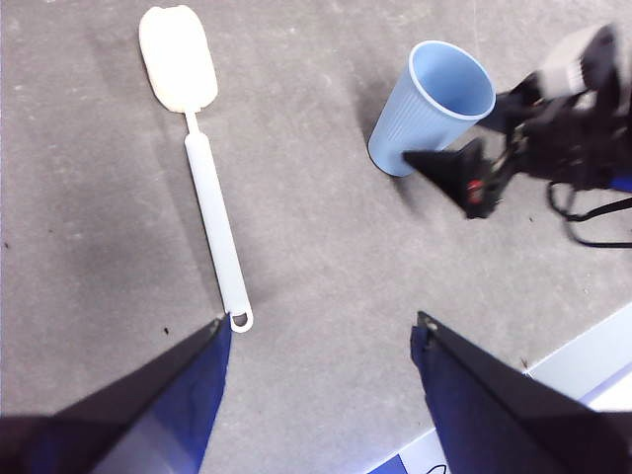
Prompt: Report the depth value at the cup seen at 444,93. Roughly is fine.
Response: Around 409 mm.

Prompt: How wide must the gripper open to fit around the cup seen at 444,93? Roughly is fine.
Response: 70 mm

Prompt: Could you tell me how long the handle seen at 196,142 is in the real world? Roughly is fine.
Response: Roughly 168 mm.

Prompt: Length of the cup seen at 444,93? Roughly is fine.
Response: It's about 123 mm long.

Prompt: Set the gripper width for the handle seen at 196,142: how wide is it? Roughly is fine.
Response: 19 mm or so.

